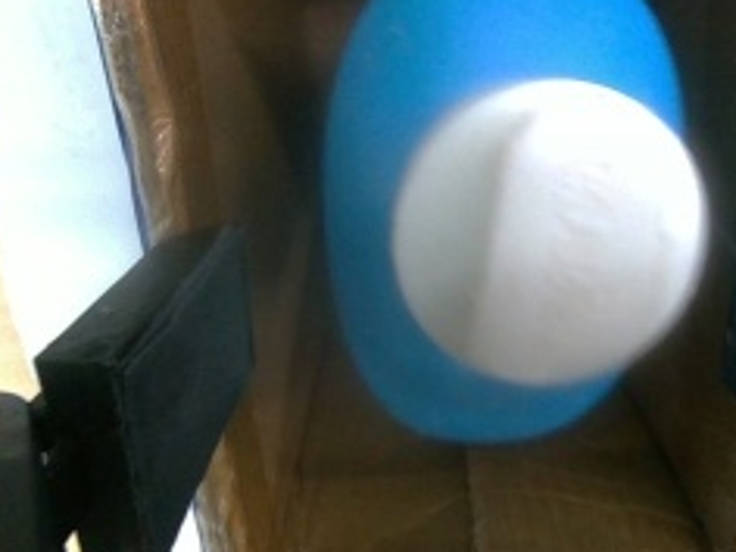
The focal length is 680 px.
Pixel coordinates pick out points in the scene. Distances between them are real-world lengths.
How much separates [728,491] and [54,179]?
0.265m

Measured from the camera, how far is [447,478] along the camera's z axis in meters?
0.149

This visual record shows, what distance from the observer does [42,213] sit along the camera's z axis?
28.8cm

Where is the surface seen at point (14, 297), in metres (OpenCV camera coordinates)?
(-0.152, 0.009, 0.305)

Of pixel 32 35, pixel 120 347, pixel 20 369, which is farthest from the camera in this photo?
pixel 20 369

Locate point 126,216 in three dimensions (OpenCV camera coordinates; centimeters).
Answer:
(-9.8, -2.5, 28.4)

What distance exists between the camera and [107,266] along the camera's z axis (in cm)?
29.3

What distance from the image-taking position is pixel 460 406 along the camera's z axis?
9.7 cm

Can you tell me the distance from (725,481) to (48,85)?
0.265 meters

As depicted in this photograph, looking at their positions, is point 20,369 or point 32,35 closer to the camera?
point 32,35

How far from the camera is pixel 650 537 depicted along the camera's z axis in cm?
11.8

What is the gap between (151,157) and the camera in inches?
3.43

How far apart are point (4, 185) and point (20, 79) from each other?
45mm

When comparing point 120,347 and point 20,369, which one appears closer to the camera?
point 120,347

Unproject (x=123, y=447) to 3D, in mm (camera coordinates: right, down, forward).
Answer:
(-24, 17, 69)

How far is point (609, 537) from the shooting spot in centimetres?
13.0

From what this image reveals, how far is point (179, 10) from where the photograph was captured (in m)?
0.093

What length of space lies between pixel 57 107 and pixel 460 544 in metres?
0.230

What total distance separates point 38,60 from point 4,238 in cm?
7.7

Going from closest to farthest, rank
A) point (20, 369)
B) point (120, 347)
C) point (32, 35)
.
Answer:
point (120, 347) < point (32, 35) < point (20, 369)

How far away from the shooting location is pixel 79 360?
67 mm
